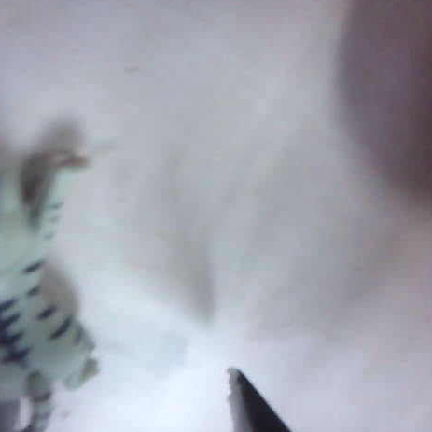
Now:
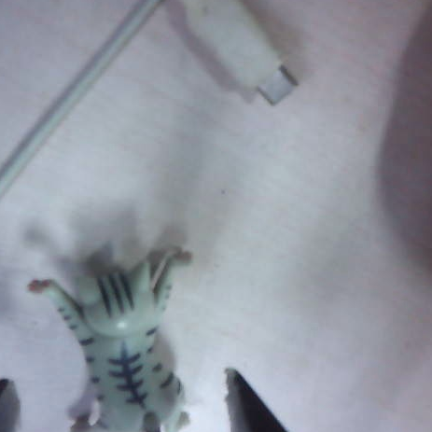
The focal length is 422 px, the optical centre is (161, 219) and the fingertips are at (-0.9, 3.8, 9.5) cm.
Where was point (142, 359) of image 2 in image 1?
[20, 305]
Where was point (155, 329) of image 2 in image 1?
[41, 263]
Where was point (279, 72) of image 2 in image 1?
out of view
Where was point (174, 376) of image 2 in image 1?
[74, 321]
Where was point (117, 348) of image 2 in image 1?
out of view
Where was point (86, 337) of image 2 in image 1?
out of view
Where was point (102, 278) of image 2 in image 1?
out of view
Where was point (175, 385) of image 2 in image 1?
[73, 334]
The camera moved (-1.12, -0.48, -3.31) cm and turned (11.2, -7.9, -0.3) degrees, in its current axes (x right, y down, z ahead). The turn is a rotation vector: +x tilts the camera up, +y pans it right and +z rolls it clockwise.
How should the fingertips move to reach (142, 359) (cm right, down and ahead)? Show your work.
Match in image 1: (20, 305)
Lens distortion: small
Without the rotation = (20, 305) rotated by (-11.2, 7.9, 0.3) degrees = (75, 390)
Shift in x = 75 - 142 = -67 px
Pixels from centre = 75 - 161 = -86 px
Depth = (focal length × move right - pixels from centre × move ahead) / shift = (422 × (-1.12) - (-86) × (-3.31)) / (-67) = (-472.64 - 284.66) / (-67) = -757.3 / (-67) = 11.3 cm
Right of the camera = (x - centre x) × depth / focal length = (142 - 161) × 11.3 / 422 = -0.5 cm
Down from the camera = (y - centre y) × depth / focal length = (359 - 219) × 11.3 / 422 = 3.7 cm
From the fingertips = (right, down, depth) - fingertips = (-0.5, 3.7, 11.3) - (-0.9, 3.8, 9.5) = (0.4, -0.1, 1.8) cm
If I closed now, would that point be between the fingertips? no
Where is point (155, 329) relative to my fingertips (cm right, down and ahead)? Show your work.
Match in image 1: (41, 263)
Lens distortion: small
Without the rotation = (41, 263) rotated by (-11.2, 7.9, 0.3) degrees = (98, 346)
Shift in x = 98 - 155 = -57 px
Pixels from centre = 98 - 161 = -63 px
Depth = (focal length × move right - pixels from centre × move ahead) / shift = (422 × (-1.12) - (-63) × (-3.31)) / (-57) = (-472.64 - 208.53) / (-57) = -681.17 / (-57) = 12.0 cm
Right of the camera = (x - centre x) × depth / focal length = (155 - 161) × 12.0 / 422 = -0.2 cm
Down from the camera = (y - centre y) × depth / focal length = (329 - 219) × 12.0 / 422 = 3.1 cm
From the fingertips = (right, down, depth) - fingertips = (-0.2, 3.1, 12.0) - (-0.9, 3.8, 9.5) = (0.7, -0.7, 2.5) cm
If I closed now, would that point be between the fingertips? no
